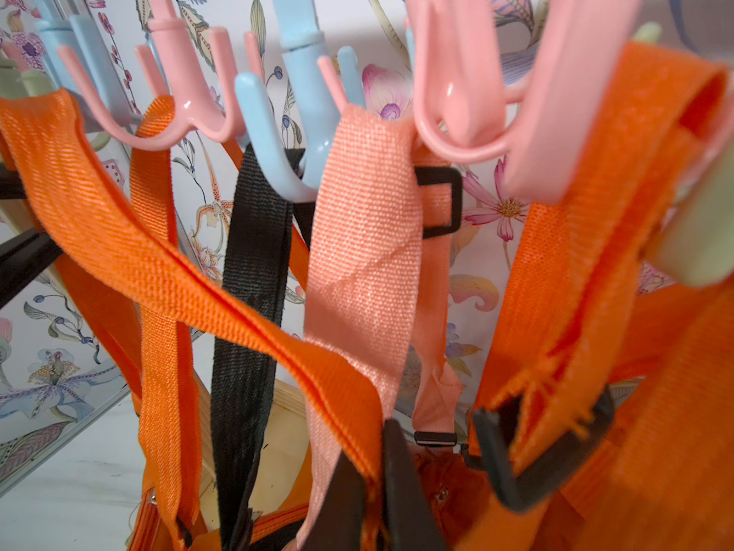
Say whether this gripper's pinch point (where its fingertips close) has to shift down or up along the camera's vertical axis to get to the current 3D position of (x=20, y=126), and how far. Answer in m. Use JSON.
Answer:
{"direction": "up", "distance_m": 0.093}

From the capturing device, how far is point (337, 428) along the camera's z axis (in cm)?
7.9

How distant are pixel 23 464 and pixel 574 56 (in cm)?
84.8

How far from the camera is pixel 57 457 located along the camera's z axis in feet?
1.673

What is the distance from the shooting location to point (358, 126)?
0.280 feet

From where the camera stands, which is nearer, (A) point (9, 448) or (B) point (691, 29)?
(B) point (691, 29)

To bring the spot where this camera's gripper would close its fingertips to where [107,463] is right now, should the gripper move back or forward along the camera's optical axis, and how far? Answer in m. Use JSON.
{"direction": "forward", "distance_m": 0.397}

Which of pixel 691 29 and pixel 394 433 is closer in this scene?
pixel 394 433

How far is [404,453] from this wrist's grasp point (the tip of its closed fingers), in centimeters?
2.0

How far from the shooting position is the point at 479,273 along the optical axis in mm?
341

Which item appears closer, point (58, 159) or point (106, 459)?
point (58, 159)

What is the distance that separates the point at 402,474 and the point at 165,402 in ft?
0.509

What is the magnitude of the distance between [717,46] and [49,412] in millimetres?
933

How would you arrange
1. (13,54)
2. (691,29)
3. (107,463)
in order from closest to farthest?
(691,29) → (13,54) → (107,463)

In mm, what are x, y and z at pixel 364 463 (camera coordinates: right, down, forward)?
(-1, 43, 77)

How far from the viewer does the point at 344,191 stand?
0.290 feet

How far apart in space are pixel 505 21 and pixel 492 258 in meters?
0.191

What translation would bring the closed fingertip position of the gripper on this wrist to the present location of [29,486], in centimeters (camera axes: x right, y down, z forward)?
(-50.5, 24.6, 38.3)

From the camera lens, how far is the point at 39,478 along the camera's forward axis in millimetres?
488

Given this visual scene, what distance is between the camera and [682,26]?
17.6 cm

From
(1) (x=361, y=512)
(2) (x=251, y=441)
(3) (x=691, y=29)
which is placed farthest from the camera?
(3) (x=691, y=29)

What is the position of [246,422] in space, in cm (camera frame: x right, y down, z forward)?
(-5.5, 6.2, 14.3)

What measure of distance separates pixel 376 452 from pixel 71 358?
72.3cm

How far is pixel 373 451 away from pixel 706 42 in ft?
0.923

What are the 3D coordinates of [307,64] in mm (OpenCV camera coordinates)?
(-18, -61, 93)

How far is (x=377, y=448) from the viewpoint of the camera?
8.1 centimetres

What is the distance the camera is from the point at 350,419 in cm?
8.1
